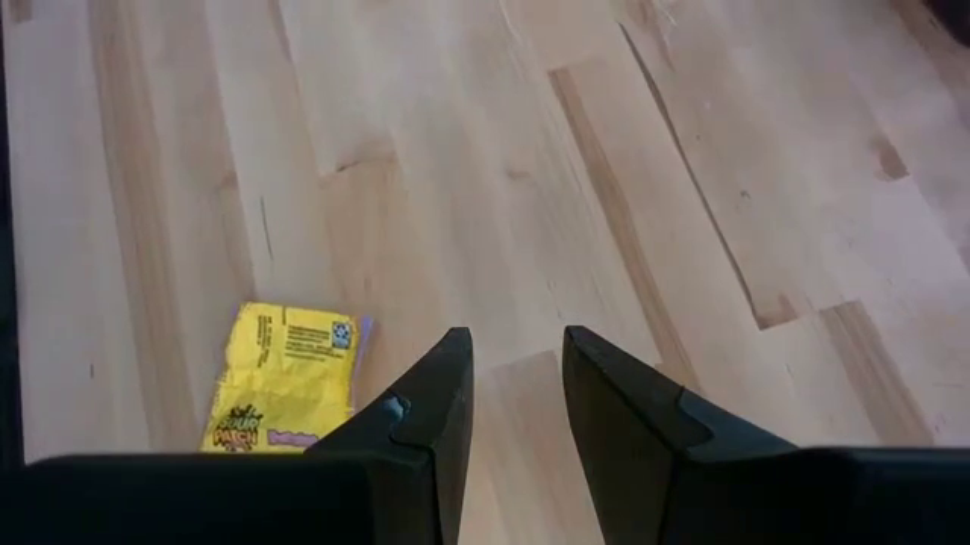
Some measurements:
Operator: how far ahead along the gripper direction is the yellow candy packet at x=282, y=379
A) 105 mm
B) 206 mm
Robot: A
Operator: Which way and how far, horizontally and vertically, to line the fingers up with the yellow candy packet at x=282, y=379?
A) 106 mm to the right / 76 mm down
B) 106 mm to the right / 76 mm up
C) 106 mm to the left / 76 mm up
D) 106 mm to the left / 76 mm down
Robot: D
